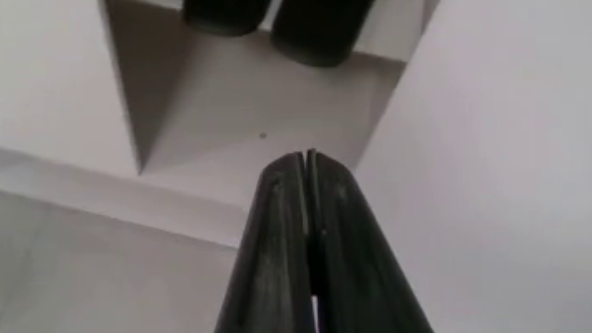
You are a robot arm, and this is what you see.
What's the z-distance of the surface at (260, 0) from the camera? 20.5 inches.
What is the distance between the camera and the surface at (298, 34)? 19.8 inches.
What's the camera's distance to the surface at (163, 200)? 30.4 inches.
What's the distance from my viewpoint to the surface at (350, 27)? 19.7 inches.
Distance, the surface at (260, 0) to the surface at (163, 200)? 14.3 inches.
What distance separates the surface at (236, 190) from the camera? 25.8 inches.
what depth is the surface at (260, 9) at 20.3 inches.
